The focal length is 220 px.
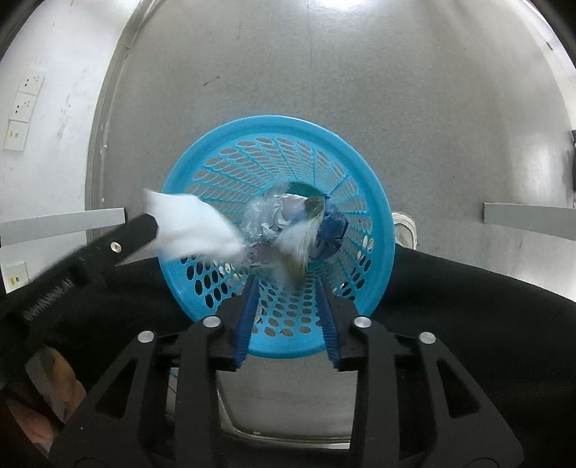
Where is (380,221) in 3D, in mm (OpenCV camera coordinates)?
(87, -7, 194)

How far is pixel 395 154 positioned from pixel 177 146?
20.49 inches

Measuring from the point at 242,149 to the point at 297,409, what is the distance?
2.286ft

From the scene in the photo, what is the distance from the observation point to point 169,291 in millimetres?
274

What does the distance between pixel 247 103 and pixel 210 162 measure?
293 mm

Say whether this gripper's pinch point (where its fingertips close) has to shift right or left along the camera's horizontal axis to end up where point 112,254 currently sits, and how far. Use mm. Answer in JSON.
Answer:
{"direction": "left", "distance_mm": 96}

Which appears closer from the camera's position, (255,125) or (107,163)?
(255,125)

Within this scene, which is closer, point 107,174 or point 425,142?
point 425,142

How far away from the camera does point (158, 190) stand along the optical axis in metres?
0.522

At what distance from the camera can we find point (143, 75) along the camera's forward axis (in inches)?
19.80

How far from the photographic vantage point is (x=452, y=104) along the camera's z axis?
35.2 centimetres

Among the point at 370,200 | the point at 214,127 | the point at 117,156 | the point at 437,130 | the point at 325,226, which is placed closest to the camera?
the point at 370,200

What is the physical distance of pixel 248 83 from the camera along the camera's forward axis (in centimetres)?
44.6

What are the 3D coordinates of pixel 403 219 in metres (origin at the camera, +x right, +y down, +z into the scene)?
(0.222, -0.017, 0.381)

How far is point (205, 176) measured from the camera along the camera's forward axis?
26.5 centimetres

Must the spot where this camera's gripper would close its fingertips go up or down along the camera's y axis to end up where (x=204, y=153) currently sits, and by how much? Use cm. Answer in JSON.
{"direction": "up", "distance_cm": 12.1}

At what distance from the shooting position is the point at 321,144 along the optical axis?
203 mm

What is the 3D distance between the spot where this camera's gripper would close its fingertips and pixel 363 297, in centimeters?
11.7

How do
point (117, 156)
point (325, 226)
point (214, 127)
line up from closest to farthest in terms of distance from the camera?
point (325, 226), point (214, 127), point (117, 156)

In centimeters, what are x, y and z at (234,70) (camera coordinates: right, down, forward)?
(-13.4, -40.4, 44.9)

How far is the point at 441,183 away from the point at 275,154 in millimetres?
360

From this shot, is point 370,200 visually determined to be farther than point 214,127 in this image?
No

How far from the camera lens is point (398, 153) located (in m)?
0.400

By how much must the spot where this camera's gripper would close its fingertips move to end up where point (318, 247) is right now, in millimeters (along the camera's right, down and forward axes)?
(49, -8, 221)

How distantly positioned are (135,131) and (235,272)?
0.562m

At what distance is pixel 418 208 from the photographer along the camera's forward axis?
1.319ft

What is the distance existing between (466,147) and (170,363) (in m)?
0.593
